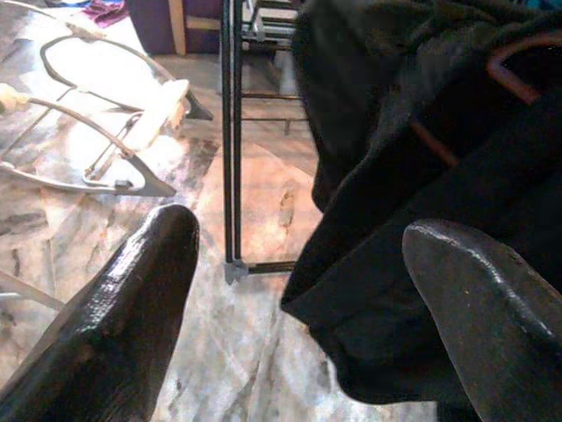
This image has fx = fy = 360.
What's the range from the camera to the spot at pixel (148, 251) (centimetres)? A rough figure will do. Estimated at 7 cm.
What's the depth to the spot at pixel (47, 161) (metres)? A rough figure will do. Approximately 1.01 m.
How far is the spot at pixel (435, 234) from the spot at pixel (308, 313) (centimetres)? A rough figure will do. approx 25 cm
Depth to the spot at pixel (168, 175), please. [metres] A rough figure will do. Close to 1.04 m.
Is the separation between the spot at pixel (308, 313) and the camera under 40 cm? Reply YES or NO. YES.
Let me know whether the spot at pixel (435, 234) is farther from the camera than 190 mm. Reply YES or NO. NO.
